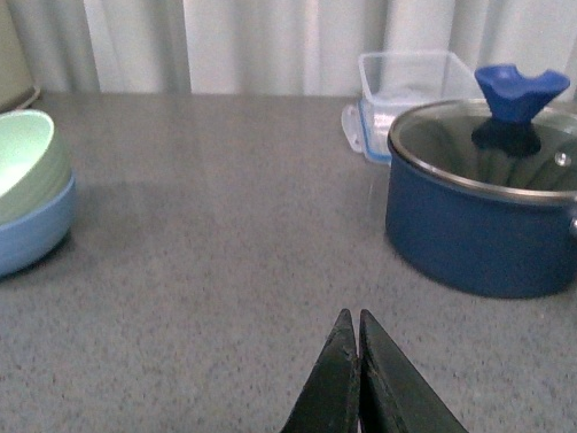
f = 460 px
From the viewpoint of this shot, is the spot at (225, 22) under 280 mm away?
no

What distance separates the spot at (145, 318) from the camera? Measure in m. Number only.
0.305

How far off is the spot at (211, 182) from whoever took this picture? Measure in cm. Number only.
47.1

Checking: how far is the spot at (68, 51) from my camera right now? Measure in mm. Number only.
731

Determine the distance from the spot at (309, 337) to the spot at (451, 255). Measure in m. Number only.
0.111

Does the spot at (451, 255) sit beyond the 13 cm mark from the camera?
yes

